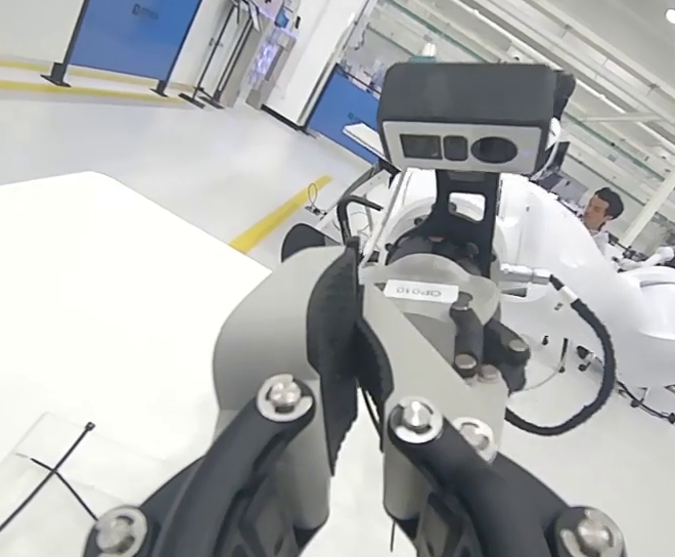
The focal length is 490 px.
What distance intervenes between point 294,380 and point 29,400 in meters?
0.337

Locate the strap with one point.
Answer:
(392, 533)

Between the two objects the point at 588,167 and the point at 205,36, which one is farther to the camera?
the point at 588,167

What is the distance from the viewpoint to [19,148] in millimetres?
2106

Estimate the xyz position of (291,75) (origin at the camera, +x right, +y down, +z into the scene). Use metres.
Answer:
(-0.396, -1.784, 4.310)

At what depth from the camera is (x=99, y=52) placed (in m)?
3.321

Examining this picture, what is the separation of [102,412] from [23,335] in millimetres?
97

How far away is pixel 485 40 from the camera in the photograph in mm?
5112

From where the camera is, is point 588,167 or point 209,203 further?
point 588,167

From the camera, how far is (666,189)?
5052 millimetres

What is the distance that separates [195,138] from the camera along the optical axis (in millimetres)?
3749

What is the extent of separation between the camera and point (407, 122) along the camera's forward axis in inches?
7.42

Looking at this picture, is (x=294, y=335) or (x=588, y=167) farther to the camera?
(x=588, y=167)

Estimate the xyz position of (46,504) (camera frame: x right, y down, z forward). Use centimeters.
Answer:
(-17.6, 13.6, 28.9)

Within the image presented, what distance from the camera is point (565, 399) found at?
2.892m

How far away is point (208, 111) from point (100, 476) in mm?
4895

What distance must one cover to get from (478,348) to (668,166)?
20.178ft

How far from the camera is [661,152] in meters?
5.120
